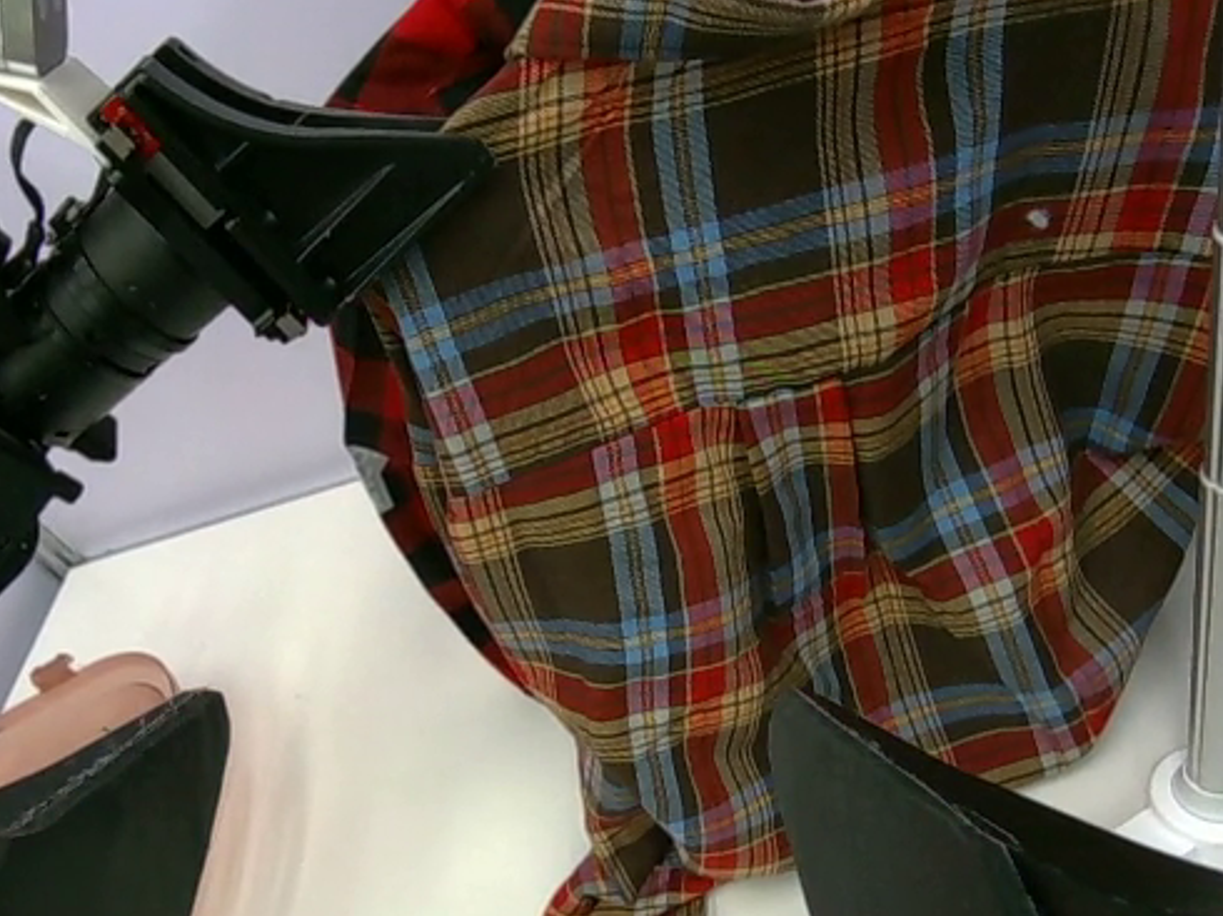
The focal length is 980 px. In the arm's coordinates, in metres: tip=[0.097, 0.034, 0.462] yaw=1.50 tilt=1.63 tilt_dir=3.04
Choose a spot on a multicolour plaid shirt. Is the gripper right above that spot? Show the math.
Multicolour plaid shirt: pixel (802, 353)
Spot straight below the gripper: below the image
Gap right in the image ≈ 0.073 m
Gap up in the image ≈ 0.268 m
Image right, in the arm's axes = (cos(yaw), sin(yaw)) = (cos(1.50), sin(1.50)) = (0.071, 0.997)
Image up, in the arm's axes = (-sin(yaw), cos(yaw)) = (-0.997, 0.071)
Move = gap right × image right + gap up × image up = 0.073 × (0.071, 0.997) + 0.268 × (-0.997, 0.071) = (-0.262, 0.092) m
New position = tip + move = (0.097, 0.034) + (-0.262, 0.092) = (-0.165, 0.126) m
Length of the move = √((-0.262)² + 0.092²) = 0.278 m
Lined up (within 0.02 m)? 0.278 ≥ 0.02, so no
